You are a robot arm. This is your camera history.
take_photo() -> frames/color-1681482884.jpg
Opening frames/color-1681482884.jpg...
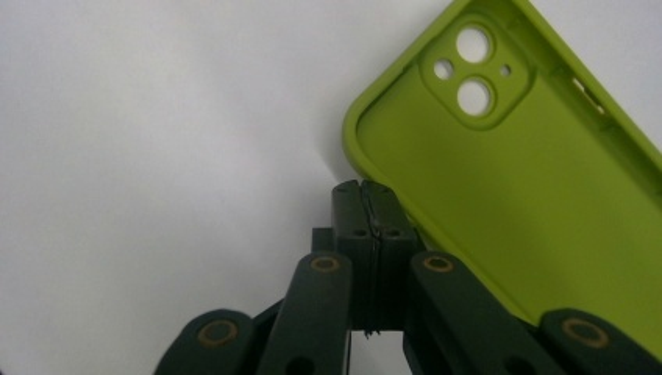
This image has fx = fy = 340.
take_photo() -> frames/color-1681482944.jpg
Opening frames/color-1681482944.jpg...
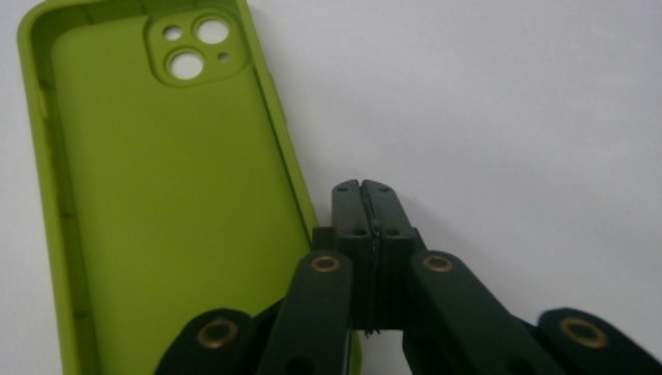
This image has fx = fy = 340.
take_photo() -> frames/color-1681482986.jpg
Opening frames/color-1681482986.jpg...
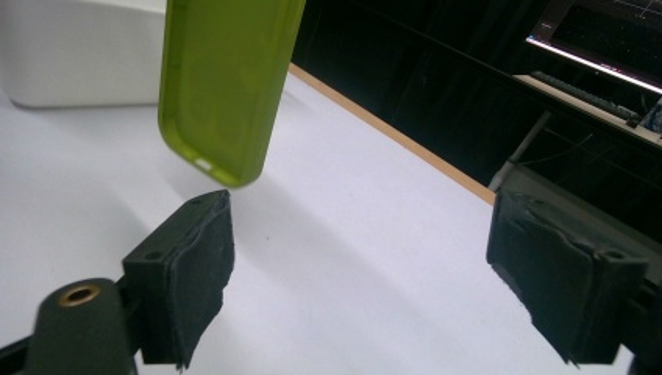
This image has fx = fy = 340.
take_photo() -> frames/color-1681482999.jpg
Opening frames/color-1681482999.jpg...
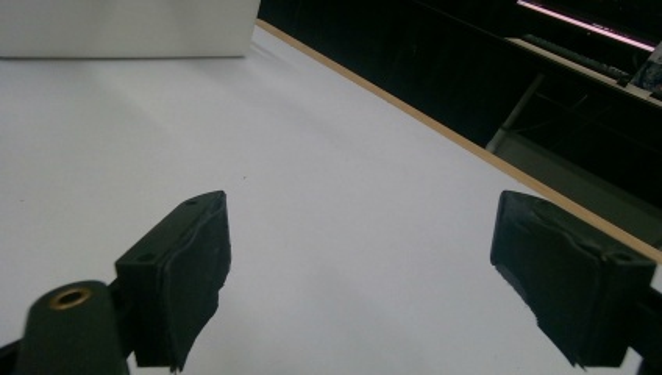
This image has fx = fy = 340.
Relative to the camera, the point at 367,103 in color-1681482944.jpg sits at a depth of 13.4 centimetres.
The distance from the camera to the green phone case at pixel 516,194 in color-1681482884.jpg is 12.1 centimetres.
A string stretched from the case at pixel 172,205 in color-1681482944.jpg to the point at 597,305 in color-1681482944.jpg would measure 15.3 centimetres.
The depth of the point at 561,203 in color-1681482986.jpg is 151.6 centimetres.
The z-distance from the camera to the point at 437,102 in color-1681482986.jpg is 180.7 centimetres.
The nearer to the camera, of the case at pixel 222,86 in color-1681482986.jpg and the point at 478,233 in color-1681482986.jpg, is the case at pixel 222,86 in color-1681482986.jpg.
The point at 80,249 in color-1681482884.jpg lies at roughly 10.7 centimetres from the camera.
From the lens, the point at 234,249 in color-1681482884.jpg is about 11.3 centimetres away.
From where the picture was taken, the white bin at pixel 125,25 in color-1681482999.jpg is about 31.9 centimetres away.
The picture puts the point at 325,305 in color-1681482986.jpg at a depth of 22.4 centimetres.
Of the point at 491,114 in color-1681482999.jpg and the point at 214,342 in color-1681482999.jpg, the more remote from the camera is the point at 491,114 in color-1681482999.jpg.
